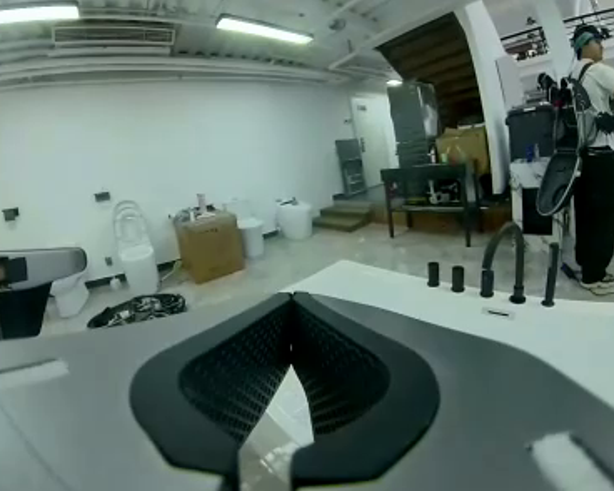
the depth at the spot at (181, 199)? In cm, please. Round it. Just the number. 298
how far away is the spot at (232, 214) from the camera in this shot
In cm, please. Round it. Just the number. 273
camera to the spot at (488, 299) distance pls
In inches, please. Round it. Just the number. 29
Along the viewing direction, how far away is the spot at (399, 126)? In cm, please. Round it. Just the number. 307
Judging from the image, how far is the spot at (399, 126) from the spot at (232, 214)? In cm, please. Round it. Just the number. 247
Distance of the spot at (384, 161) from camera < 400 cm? no
